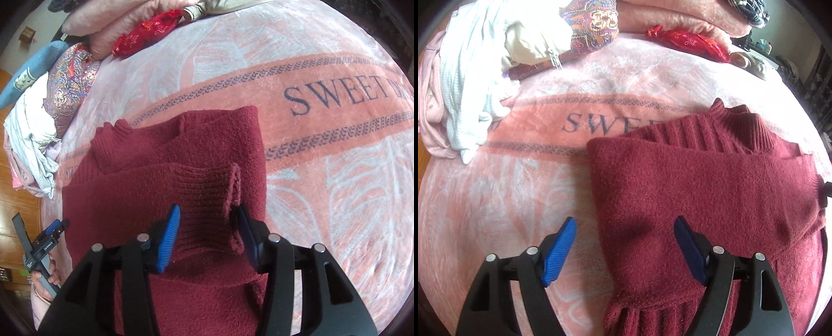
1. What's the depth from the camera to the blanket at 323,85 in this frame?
About 13.6 centimetres
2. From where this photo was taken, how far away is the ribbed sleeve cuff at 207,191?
About 13.4 centimetres
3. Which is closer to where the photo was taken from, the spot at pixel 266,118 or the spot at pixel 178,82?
The spot at pixel 266,118
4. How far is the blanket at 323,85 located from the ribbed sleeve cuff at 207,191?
About 18.6 centimetres
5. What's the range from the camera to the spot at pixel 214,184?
About 13.2 centimetres
